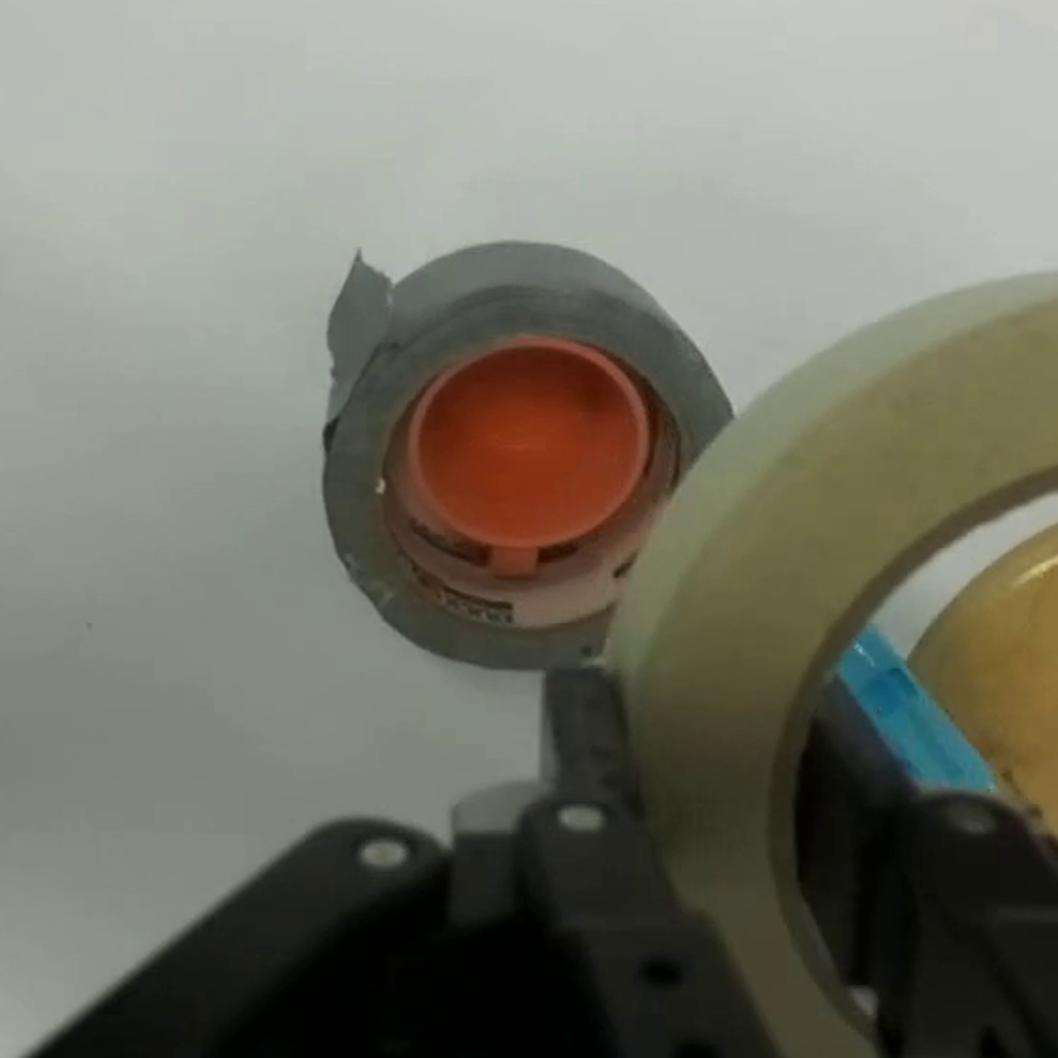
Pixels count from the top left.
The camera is 37 centimeters above the table.
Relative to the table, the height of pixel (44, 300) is 0 centimeters.
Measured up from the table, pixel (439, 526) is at 4 centimeters.
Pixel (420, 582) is 5 centimeters above the table.
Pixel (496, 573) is 3 centimeters above the table.
